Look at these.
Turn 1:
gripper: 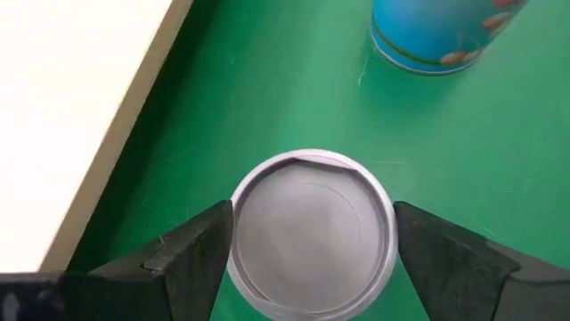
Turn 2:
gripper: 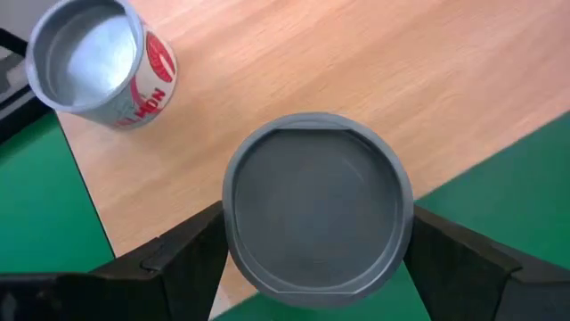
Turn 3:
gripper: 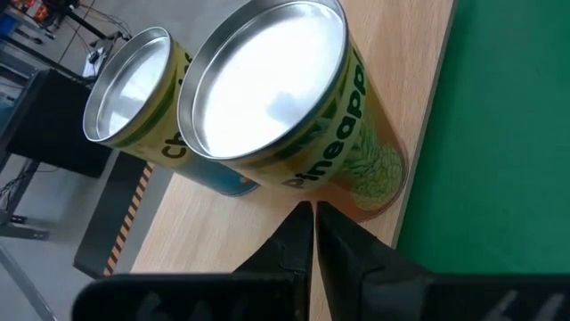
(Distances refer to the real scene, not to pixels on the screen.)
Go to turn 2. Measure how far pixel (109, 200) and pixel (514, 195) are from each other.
The vector from pixel (109, 200) to pixel (514, 195) has a length of 0.245 metres.
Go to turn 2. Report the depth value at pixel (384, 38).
Judging by eye, pixel (384, 38) is 0.159 metres from the camera.
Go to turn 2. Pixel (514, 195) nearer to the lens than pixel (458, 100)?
No
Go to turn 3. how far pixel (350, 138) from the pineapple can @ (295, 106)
The distance separating pixel (350, 138) and the pineapple can @ (295, 106) is roughly 0.024 metres.
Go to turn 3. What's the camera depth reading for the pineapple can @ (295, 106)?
The depth at the pineapple can @ (295, 106) is 0.084 metres.
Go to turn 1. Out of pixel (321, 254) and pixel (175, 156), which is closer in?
Between pixel (175, 156) and pixel (321, 254), the nearer to the camera turns out to be pixel (321, 254).
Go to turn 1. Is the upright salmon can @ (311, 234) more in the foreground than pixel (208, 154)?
Yes
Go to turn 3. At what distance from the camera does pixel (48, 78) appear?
Judging by eye, pixel (48, 78) is 1.968 metres from the camera.
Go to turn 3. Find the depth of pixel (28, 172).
Along the camera's viewing axis, pixel (28, 172) is 2.828 metres out.
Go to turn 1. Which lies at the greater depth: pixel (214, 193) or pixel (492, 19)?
Ranking pixel (214, 193) and pixel (492, 19) by depth, the farther comes out as pixel (214, 193).
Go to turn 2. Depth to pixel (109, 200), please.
Pixel (109, 200) appears at a camera distance of 0.167 metres.
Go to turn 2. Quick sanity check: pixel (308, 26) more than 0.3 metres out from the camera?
No
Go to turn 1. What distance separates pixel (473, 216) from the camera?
In camera coordinates, pixel (473, 216) has a depth of 0.134 metres.
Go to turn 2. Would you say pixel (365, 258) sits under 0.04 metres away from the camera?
No
